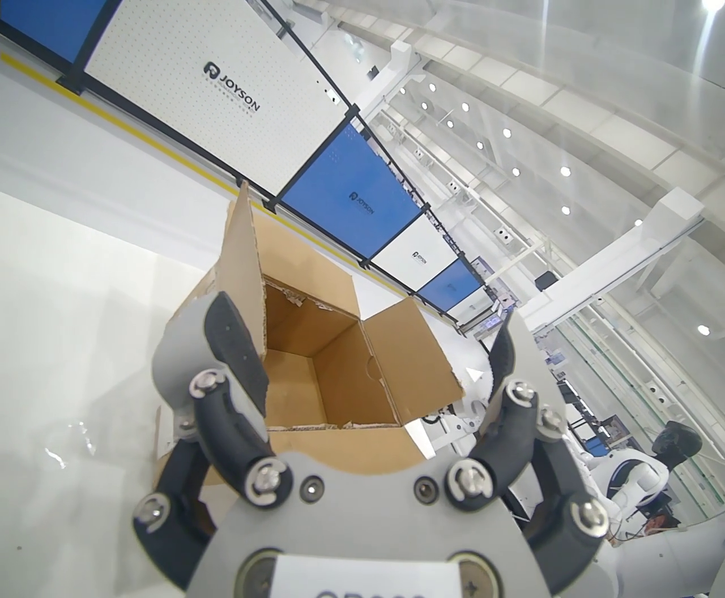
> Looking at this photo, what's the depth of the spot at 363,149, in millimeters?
2515
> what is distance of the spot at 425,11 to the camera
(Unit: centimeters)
579
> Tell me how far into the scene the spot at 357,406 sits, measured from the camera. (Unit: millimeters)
504
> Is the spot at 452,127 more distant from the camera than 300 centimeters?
yes
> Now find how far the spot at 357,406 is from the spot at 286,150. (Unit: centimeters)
240
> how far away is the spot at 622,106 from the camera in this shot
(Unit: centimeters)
428
